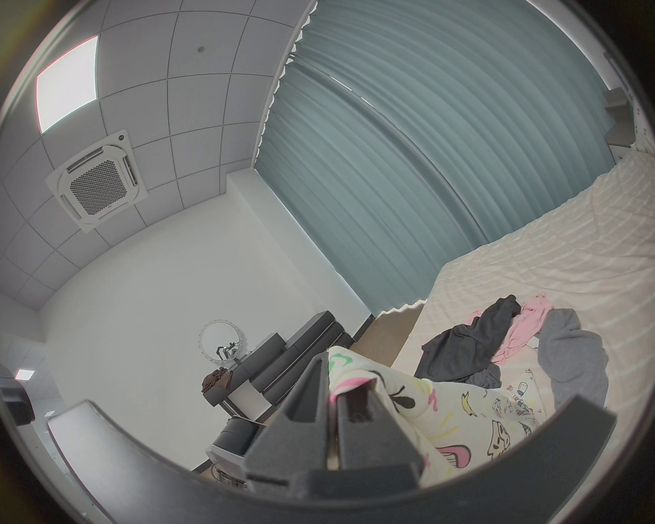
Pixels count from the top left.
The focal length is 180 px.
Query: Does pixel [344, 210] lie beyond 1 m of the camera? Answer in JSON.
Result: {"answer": true}
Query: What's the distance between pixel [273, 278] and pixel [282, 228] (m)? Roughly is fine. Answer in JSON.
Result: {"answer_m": 0.7}
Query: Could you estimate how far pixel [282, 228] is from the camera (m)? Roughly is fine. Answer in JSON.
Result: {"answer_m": 2.3}
